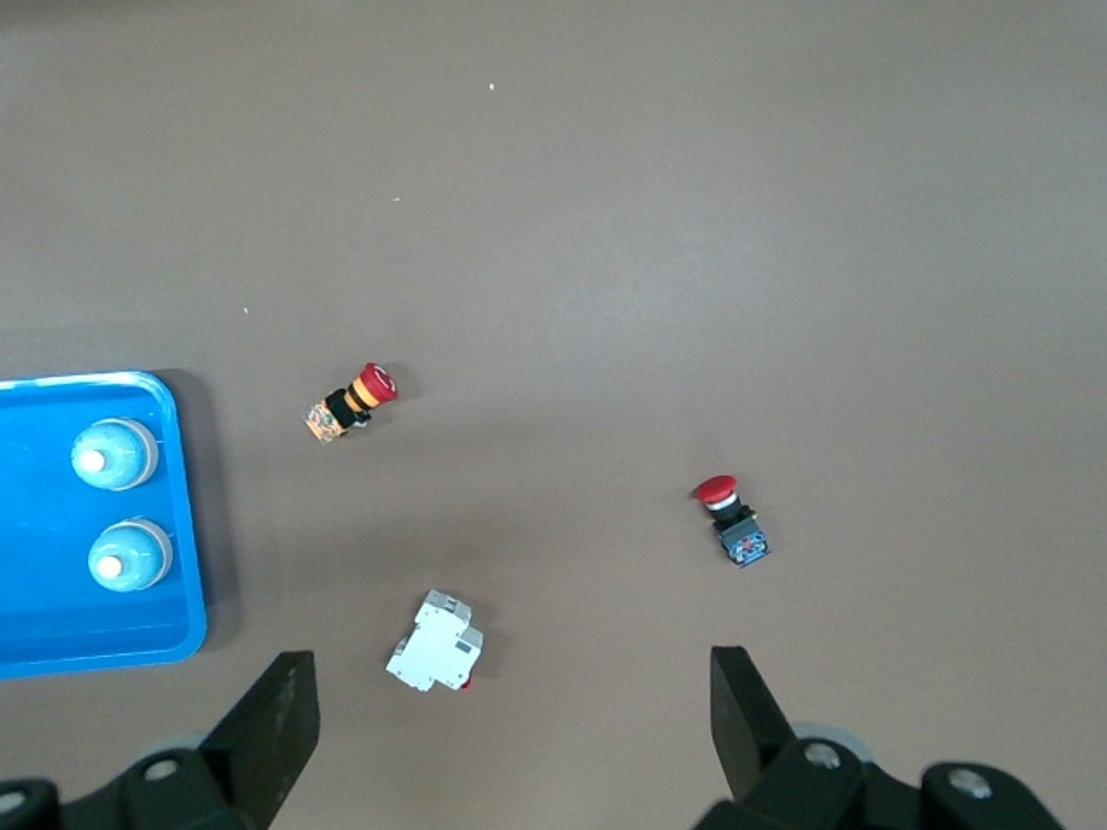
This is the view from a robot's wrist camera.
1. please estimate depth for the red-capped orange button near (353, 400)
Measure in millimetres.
580 mm
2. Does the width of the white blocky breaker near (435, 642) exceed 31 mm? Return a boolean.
true
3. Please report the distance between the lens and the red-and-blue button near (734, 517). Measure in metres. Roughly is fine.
0.60 m
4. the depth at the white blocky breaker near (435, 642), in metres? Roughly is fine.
0.60 m
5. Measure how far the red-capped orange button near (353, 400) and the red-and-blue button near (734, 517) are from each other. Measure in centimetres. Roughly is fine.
35 cm
